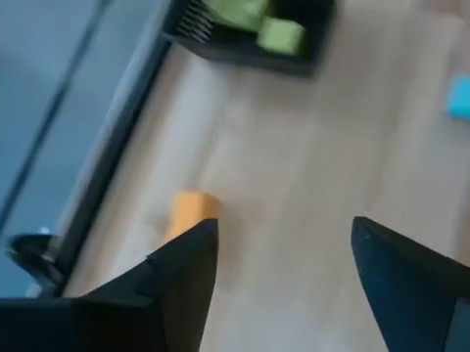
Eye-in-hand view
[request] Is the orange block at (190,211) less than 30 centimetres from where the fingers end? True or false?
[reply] true
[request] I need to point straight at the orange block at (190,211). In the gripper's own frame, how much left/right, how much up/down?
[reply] left: 7.3 centimetres, then down: 6.7 centimetres
